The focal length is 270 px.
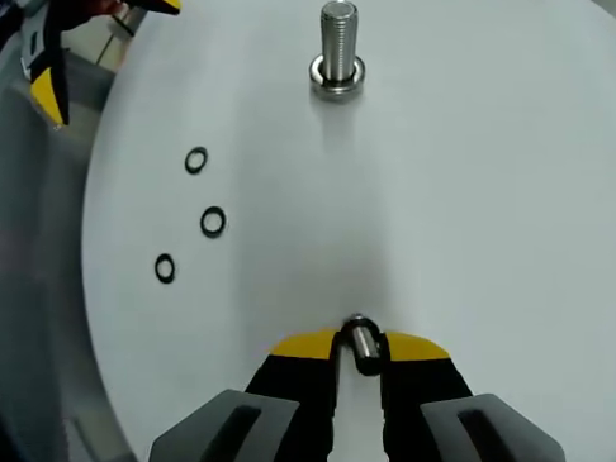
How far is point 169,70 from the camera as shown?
0.185 meters

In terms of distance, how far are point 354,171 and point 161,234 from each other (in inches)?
5.16

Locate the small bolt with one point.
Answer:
[363, 344]

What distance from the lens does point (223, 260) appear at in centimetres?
15.3

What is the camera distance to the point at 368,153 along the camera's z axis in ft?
0.501

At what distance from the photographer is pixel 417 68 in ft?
0.520

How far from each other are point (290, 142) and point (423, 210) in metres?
0.090

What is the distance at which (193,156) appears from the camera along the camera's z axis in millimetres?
166

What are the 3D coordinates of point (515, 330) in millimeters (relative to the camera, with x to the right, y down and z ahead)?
(129, 68, 126)

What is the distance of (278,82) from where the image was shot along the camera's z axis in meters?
0.168

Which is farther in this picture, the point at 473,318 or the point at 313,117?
the point at 313,117

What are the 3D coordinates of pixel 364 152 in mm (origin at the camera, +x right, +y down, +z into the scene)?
(33, -47, 153)

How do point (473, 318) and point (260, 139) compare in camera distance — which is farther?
point (260, 139)

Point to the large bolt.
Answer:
(340, 47)

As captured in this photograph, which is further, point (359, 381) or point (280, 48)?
point (280, 48)

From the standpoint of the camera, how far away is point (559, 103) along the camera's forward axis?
5.57 inches

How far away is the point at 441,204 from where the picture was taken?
143mm

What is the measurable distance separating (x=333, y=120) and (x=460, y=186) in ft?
0.294

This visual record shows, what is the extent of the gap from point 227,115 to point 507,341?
0.785 feet
